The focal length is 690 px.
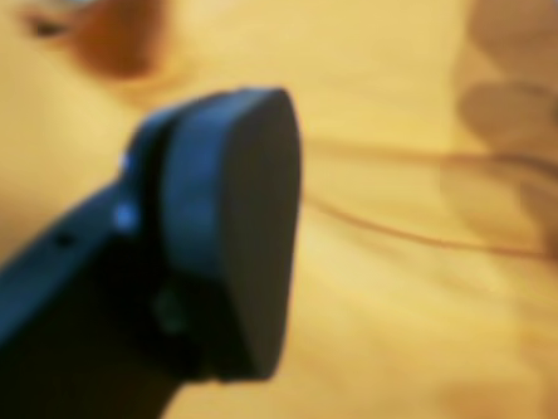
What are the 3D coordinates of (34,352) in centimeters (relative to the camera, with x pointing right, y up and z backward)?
(-2.2, -1.3, -7.2)

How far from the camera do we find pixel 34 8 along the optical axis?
10.06 inches

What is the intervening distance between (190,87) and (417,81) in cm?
7.8

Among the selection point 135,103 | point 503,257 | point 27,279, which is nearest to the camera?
point 27,279

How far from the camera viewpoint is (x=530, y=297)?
156 millimetres

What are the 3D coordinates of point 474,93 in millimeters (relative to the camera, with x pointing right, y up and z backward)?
(45, 27, -154)

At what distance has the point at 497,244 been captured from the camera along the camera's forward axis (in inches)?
6.27

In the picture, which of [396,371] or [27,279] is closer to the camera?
[27,279]

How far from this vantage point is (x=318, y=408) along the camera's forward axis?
21.4 cm

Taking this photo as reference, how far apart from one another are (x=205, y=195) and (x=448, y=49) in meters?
0.092

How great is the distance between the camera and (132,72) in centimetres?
23.0

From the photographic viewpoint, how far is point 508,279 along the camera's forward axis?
0.159 m

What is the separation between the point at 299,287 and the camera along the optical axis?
20.6cm

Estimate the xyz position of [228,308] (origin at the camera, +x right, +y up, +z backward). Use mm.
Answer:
(-6, -12, -89)

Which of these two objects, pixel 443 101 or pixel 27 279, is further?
pixel 443 101

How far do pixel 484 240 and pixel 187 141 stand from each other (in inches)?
3.79

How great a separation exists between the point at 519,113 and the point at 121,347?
3.98 inches

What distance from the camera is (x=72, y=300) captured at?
7.7 cm

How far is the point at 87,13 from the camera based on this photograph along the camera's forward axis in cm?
23.8

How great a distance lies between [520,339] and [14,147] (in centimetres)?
20.5

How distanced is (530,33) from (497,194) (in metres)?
0.038

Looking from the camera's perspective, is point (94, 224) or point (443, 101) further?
point (443, 101)

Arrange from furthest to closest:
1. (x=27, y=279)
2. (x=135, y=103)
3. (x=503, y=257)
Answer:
(x=135, y=103) → (x=503, y=257) → (x=27, y=279)
